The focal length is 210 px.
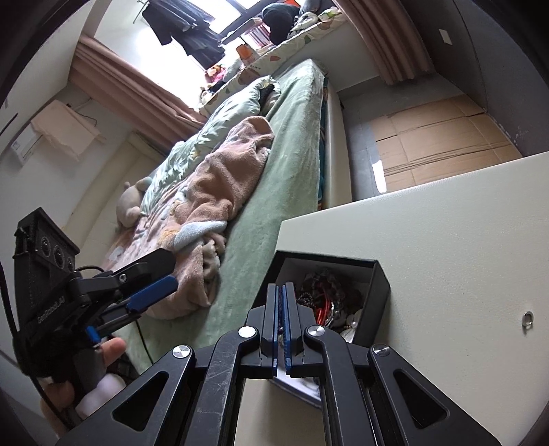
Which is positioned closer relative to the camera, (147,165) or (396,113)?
(396,113)

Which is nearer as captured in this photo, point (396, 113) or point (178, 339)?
point (178, 339)

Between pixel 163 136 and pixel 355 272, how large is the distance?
2237 mm

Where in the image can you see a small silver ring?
[527, 318]

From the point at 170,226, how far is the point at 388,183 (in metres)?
0.78

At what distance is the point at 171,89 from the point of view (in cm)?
145.9

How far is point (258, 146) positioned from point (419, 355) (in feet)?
1.65

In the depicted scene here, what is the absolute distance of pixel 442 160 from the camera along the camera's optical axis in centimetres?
61.2

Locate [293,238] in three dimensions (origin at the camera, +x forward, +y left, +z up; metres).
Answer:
(0.285, -0.022, -0.003)

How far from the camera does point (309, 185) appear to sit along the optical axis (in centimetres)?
43.9

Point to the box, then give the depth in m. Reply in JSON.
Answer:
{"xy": [379, 286], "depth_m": 0.141}

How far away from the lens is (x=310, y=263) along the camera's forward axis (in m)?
0.19

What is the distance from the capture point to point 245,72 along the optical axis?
123.7 cm

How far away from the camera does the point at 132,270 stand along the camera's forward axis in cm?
10.3

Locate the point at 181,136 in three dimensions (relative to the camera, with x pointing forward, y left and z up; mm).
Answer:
(1724, 925, 964)

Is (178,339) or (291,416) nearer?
(291,416)

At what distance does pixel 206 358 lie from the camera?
0.222ft

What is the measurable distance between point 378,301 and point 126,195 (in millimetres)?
1631

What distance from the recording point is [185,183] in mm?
515
